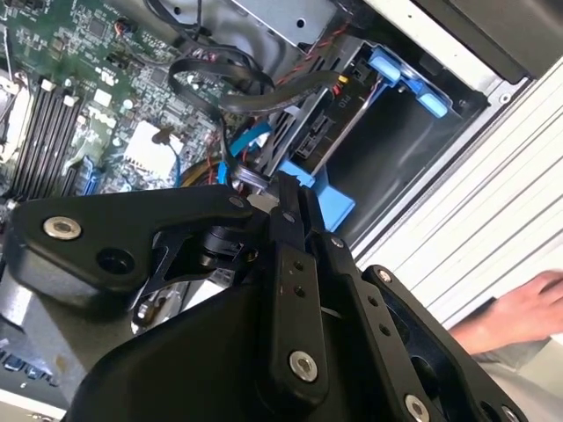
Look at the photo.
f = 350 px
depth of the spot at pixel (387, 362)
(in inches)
2.9 inches

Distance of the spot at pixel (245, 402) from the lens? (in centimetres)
6.2 centimetres

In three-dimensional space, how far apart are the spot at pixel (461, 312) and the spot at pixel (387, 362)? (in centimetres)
45.5 centimetres

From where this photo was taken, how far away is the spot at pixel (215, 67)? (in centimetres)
29.6 centimetres

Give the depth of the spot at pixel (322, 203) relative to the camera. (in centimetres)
21.2 centimetres

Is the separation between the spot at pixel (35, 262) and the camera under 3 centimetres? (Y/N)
N

